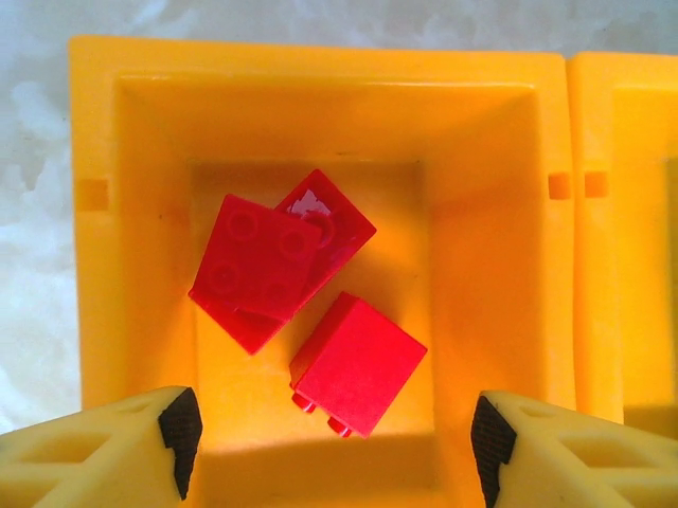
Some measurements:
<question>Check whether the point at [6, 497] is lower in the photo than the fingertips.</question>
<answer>Yes.</answer>
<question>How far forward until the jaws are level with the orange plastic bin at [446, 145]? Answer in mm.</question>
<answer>Approx. 82 mm.</answer>
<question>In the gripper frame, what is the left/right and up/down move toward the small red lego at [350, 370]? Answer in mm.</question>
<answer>In the gripper's own frame, pointing the fingers straight at the small red lego at [350, 370] calls for a shift of 5 mm right and 25 mm down.</answer>
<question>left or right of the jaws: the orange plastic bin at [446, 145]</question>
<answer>Right, that's it.</answer>
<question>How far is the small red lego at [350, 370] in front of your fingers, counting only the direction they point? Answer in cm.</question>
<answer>Around 4.2 cm forward.</answer>
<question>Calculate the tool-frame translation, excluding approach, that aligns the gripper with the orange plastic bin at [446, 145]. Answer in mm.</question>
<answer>It's 39 mm right and 43 mm up in the gripper's frame.</answer>
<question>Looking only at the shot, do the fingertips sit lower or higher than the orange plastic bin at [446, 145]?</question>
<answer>The fingertips are lower in the shot.</answer>
